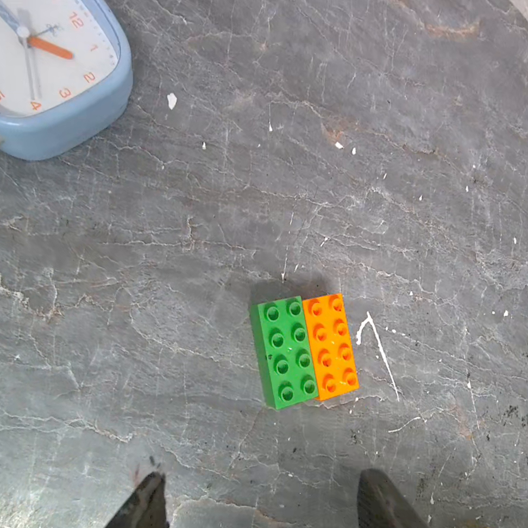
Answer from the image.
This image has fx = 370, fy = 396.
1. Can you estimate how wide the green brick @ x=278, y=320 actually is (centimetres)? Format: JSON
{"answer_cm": 3.4}
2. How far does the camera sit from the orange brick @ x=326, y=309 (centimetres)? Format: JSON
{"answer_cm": 24.9}
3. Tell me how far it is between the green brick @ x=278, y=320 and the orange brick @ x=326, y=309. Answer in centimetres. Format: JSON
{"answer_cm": 3.6}
